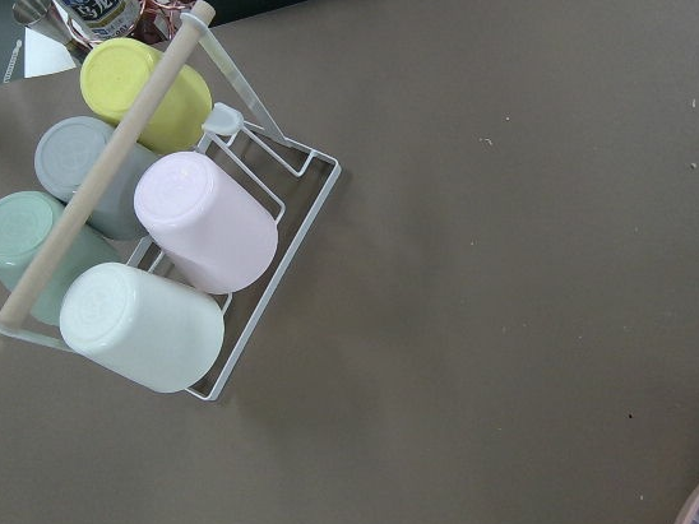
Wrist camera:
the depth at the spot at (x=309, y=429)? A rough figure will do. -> about 46 cm
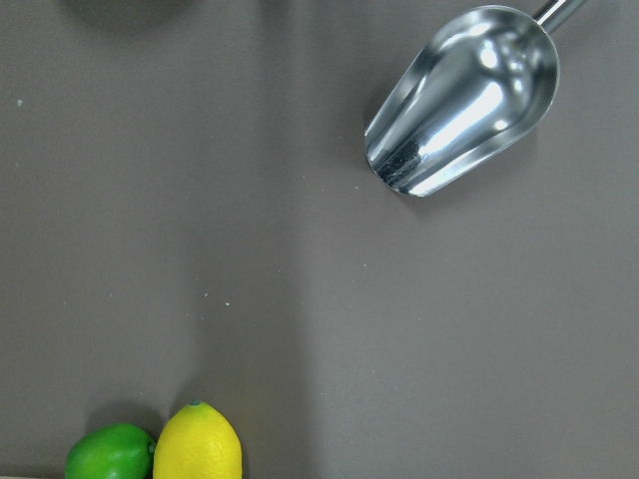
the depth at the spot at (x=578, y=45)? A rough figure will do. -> about 35 cm
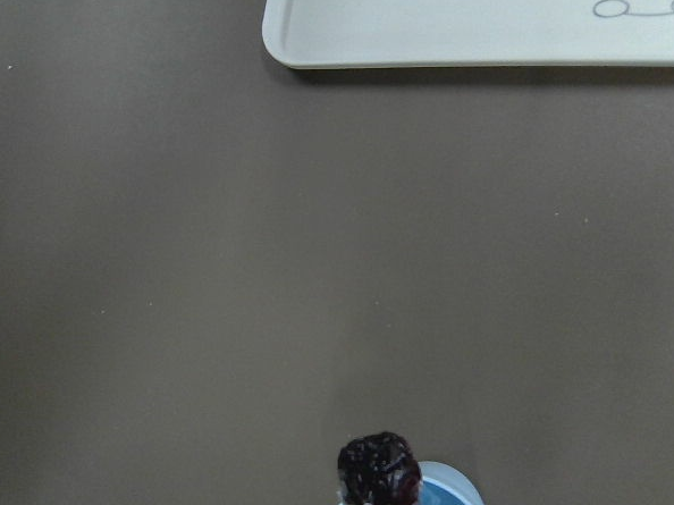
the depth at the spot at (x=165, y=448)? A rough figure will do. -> about 35 cm
